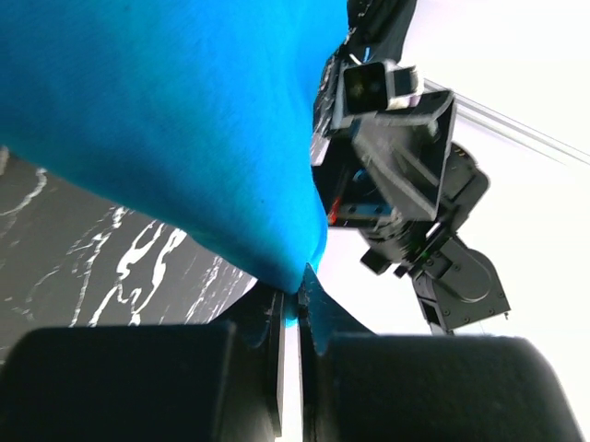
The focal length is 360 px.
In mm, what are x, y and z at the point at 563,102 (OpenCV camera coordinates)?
(463, -211, 616)

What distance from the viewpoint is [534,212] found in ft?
2.285

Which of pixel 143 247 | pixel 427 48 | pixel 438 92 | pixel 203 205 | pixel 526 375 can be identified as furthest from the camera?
pixel 427 48

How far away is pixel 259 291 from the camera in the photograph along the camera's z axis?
10.9 centimetres

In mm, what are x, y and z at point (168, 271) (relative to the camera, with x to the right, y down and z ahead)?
(-86, 32, 242)

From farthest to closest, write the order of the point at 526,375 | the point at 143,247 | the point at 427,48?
1. the point at 427,48
2. the point at 143,247
3. the point at 526,375

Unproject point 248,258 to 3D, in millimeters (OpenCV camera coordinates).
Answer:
(-15, 11, 116)

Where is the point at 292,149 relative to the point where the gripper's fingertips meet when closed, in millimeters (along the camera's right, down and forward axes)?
(1, -47, -18)

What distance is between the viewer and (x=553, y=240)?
26.99 inches

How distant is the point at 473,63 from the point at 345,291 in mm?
471

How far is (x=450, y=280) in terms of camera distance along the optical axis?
0.995 ft

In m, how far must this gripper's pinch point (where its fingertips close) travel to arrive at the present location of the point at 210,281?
0.233

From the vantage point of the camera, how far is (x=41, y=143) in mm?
88

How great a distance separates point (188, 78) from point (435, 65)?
712 millimetres

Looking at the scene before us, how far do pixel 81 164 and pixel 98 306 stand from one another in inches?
4.32

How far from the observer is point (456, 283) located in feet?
0.995

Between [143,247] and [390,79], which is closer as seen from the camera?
[143,247]

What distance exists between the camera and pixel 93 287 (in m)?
0.165

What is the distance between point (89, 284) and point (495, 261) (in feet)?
2.304

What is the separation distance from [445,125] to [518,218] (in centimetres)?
56.6

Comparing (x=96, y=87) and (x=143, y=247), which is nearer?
(x=96, y=87)

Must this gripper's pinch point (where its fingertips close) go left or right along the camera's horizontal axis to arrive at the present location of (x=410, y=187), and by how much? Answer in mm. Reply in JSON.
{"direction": "right", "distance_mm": 67}

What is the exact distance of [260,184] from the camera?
114 millimetres

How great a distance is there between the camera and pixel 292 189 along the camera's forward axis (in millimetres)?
128

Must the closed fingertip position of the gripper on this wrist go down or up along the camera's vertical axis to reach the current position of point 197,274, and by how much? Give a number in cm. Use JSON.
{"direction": "down", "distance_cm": 2.4}

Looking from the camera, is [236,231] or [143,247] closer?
[236,231]

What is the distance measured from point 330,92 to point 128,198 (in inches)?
16.07
